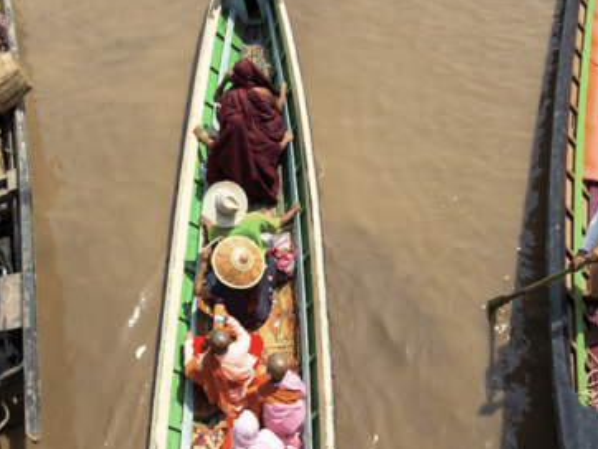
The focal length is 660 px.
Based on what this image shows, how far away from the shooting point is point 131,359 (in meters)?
6.58

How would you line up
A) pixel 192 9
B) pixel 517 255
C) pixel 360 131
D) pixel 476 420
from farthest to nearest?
pixel 192 9
pixel 360 131
pixel 517 255
pixel 476 420

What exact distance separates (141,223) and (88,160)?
136 cm

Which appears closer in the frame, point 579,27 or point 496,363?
point 496,363

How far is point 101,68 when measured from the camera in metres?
9.54

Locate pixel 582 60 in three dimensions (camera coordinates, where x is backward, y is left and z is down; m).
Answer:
(-7.49, -3.01, -1.72)

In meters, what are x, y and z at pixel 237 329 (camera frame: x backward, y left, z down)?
(-5.55, 0.54, 0.91)

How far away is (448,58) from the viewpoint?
9.35 m

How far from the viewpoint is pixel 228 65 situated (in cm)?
833

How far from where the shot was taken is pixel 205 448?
5.36 m

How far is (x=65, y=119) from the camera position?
29.3 feet

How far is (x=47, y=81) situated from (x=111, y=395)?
5.14 meters

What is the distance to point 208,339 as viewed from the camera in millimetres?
5112

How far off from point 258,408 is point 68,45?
6.92 metres

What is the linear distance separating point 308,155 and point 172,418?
3029 mm

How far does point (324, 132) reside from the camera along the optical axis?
28.0ft

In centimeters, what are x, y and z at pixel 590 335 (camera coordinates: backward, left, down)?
(-568, -246, 97)

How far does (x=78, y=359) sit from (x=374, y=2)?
6730 millimetres

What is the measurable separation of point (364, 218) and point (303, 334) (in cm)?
217

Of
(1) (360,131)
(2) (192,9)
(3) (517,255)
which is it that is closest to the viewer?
(3) (517,255)

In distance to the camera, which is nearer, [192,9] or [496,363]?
[496,363]

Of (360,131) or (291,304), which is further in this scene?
(360,131)

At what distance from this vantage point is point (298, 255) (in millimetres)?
6369
